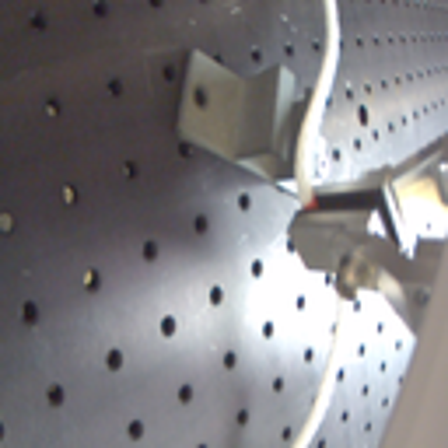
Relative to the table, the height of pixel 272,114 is 0.026 meters.
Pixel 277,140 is 0.028 meters above the table.
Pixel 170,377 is 0.000 meters above the table.
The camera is 0.129 meters above the table.
